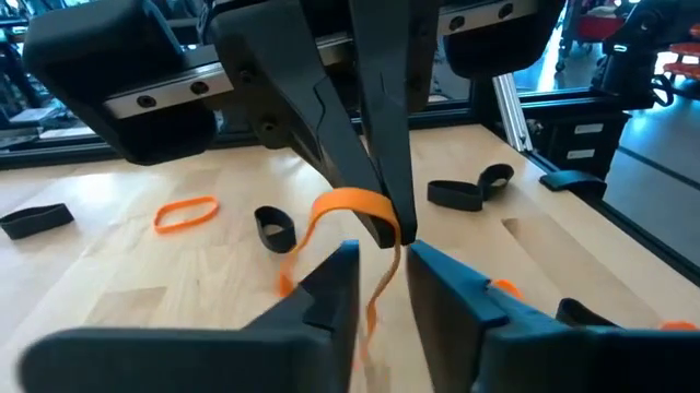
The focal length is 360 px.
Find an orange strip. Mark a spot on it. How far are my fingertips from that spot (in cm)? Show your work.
Where the fingertips would meet: at (385, 261), depth ≈ 11.0 cm
Orange strip: at (173, 206), depth ≈ 37.4 cm
Ahead = object depth − fingertip depth = 37.4 − 11.0 = 26.4 cm
Right of the fingertips ≈ -20.1 cm
Down from the fingertips ≈ -1.2 cm
Distance = √(ahead² + right² + down²) = √(26.4² + (-20.1)² + (-1.2)²) = 33.2 cm
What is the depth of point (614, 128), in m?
0.550
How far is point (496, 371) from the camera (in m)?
0.055
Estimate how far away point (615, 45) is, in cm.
53.4
